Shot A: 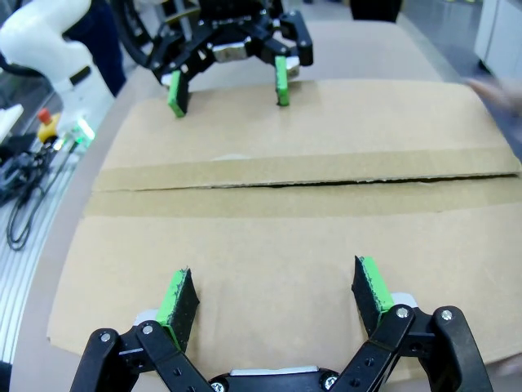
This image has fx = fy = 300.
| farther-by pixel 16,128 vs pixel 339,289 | 225 centimeters |
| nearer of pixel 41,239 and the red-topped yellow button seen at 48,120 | pixel 41,239 |
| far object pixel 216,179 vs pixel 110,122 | pixel 110,122 |
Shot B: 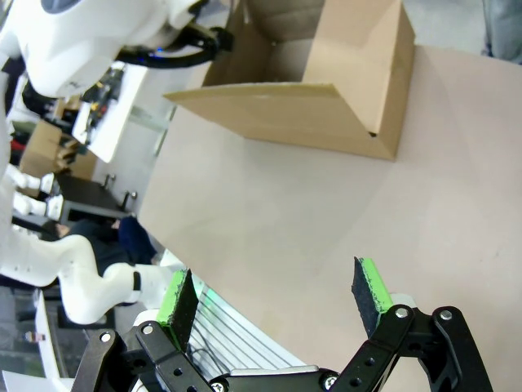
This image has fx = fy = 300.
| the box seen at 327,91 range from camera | 30 centimeters |
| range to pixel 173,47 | 35 centimeters |
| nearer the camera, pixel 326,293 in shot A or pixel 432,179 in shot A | pixel 326,293 in shot A |
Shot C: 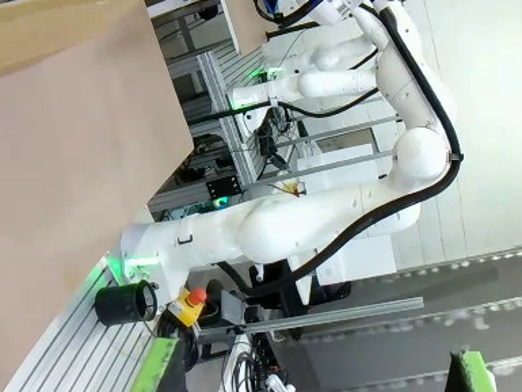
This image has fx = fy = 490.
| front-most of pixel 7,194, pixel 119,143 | pixel 7,194 |
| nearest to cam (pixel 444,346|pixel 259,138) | pixel 259,138 |
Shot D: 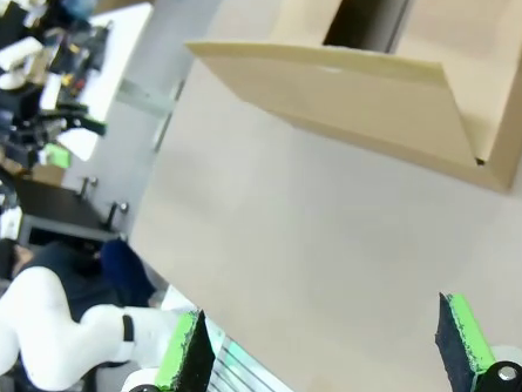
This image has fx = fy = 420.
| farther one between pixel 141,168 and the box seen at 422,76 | pixel 141,168 |
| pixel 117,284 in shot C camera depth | 102 centimeters |
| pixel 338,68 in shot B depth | 41 centimeters |
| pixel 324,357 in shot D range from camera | 52 centimeters |
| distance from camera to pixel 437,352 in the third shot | 308 centimeters |
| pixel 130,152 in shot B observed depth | 320 centimeters |
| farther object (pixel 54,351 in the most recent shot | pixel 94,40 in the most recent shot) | pixel 94,40 in the most recent shot |
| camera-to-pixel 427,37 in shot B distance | 123 centimeters |
